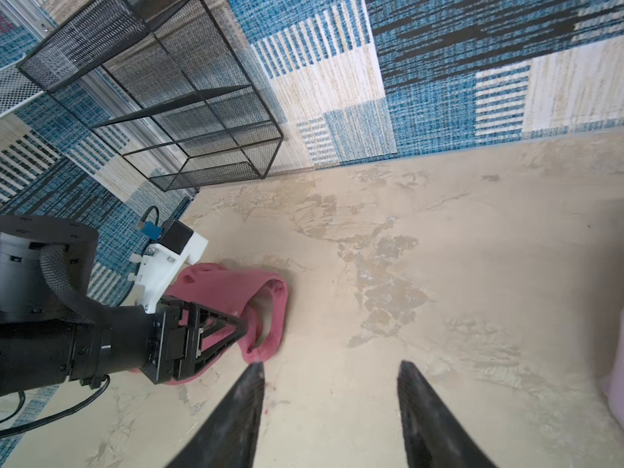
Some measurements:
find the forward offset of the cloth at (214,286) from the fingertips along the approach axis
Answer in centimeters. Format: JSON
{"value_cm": 28.4}
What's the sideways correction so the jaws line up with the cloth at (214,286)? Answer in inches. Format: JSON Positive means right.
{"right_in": -7.3}
